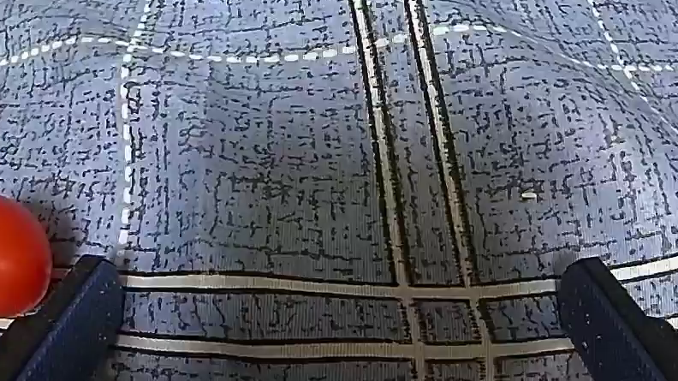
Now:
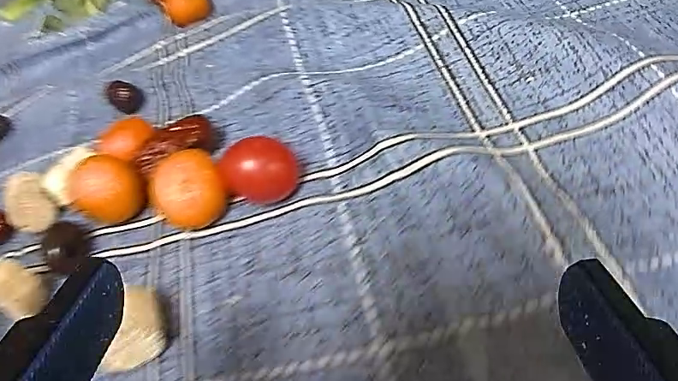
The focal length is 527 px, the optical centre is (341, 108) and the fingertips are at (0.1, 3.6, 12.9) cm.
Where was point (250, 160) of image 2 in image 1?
out of view
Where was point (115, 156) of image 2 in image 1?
out of view
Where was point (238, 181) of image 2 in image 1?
out of view
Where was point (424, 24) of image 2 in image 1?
[369, 10]
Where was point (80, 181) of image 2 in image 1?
out of view
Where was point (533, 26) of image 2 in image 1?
[570, 91]
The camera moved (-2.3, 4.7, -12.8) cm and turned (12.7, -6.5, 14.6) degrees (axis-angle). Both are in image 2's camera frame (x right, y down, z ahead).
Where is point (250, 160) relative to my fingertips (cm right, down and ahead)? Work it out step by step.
Same point in image 1: out of view, so can't triangulate
Depth by eye ≈ 21.3 cm
Right of the camera = (x - centre x) * depth / focal length = (250 - 341) * 21.3 / 527 = -3.7 cm
Down from the camera = (y - centre y) * depth / focal length = (160 - 108) * 21.3 / 527 = 2.1 cm
Offset = (right, down, depth) - fingertips = (-3.7, 2.1, 21.3) - (0.1, 3.6, 12.9) = (-3.8, -1.5, 8.4) cm
Would closing now pinch that exact spot? no
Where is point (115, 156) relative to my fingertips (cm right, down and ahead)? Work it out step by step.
Same point in image 1: out of view, so can't triangulate
Depth by eye ≈ 24.7 cm
Right of the camera ≈ -11.3 cm
Down from the camera ≈ 2.4 cm
Offset = (right, down, depth) - fingertips = (-11.3, 2.4, 24.7) - (0.1, 3.6, 12.9) = (-11.4, -1.2, 11.8) cm
Would closing now pinch that exact spot? no
